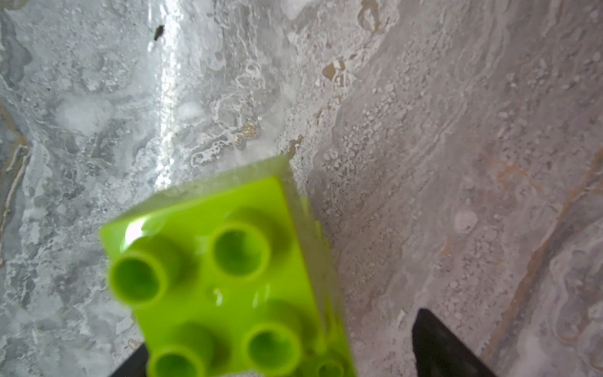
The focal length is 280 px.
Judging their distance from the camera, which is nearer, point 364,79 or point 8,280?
point 364,79

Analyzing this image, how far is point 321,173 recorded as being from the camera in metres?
0.122

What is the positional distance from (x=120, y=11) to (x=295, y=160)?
0.295 ft

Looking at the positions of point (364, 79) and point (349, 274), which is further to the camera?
point (349, 274)

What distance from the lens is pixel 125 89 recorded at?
0.114m

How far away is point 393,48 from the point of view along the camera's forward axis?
0.107m

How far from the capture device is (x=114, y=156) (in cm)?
12.2

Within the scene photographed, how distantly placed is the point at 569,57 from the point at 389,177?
0.263 feet

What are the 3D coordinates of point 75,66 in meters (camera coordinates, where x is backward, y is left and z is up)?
(-0.112, 0.095, 0.048)

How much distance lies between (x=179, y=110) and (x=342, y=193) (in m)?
0.077

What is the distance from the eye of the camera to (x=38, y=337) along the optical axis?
150mm

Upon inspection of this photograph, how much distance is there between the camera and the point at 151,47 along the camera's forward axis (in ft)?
0.358

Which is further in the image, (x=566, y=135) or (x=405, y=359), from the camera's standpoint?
(x=405, y=359)

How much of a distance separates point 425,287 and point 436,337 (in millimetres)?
51

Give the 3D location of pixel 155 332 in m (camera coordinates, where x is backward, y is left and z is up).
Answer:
(-0.048, 0.025, -0.022)

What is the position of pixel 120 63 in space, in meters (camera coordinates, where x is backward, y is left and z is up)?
(-0.111, 0.075, 0.048)

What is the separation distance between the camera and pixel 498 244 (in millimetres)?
129

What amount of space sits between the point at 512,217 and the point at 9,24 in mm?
226

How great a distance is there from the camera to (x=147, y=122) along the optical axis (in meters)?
0.117

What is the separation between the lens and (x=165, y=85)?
113 mm

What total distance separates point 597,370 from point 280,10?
0.715 feet
